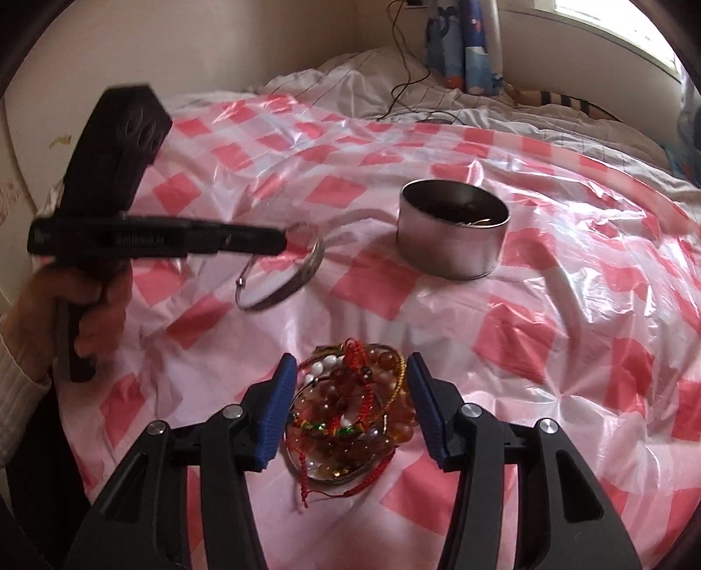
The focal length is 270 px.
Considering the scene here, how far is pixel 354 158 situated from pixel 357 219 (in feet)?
0.526

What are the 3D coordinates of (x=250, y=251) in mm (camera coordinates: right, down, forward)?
(-62, -27, 156)

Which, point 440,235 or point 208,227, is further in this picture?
point 440,235

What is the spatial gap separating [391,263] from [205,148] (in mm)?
341

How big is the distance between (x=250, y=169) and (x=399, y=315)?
33.5 cm

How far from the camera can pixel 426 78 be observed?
1.987 ft

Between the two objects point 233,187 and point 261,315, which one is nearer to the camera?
point 261,315

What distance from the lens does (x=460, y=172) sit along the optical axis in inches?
11.71

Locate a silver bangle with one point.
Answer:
(284, 267)

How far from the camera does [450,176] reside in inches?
11.67

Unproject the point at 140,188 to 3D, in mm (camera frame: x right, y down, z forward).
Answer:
(-291, -146, 265)

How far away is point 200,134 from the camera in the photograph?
0.334 metres

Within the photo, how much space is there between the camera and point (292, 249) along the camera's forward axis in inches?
10.89

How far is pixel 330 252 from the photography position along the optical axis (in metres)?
0.242

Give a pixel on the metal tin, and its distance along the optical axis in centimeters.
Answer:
(453,234), 18.2 centimeters

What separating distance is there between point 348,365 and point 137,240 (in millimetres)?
132

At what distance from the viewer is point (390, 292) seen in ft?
0.639

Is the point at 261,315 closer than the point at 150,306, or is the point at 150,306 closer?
the point at 261,315

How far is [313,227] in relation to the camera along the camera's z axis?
275mm
